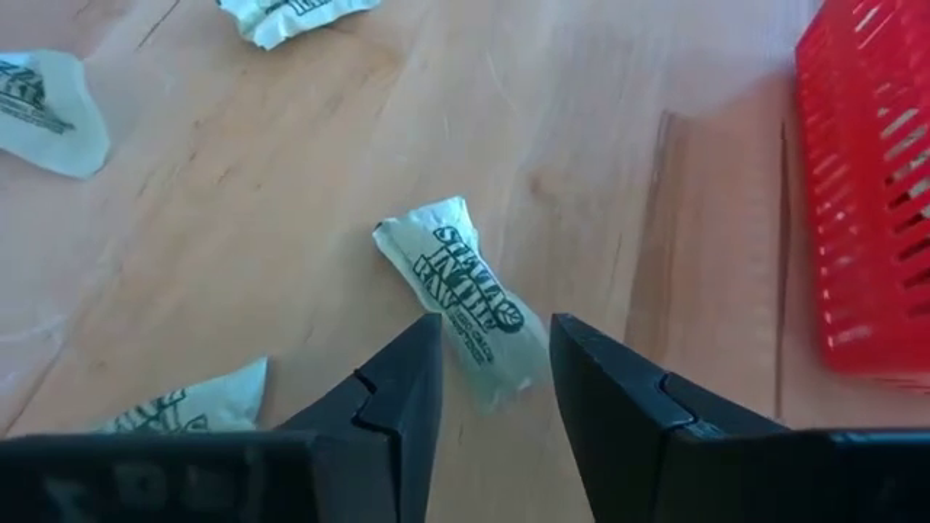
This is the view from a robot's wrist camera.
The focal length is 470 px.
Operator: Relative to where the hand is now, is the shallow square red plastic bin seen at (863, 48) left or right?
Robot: Right.
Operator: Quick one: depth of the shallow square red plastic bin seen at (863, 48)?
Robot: 5.3 inches.
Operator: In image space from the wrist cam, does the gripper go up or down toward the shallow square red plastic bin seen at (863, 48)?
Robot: Up.
